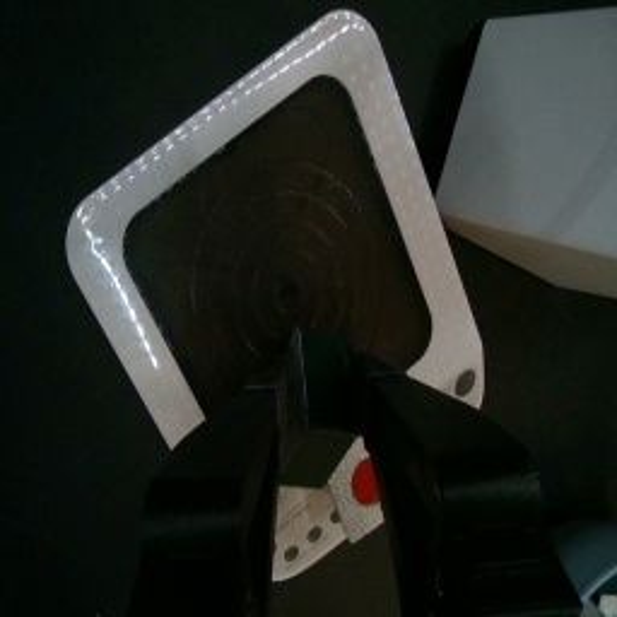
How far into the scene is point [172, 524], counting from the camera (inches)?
2.7 in
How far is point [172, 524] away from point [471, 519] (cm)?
5.6 cm
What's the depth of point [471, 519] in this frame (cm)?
7.1 cm
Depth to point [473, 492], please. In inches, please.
2.8 in
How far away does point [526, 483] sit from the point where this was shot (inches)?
2.8 in
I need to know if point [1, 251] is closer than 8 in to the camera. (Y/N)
Y
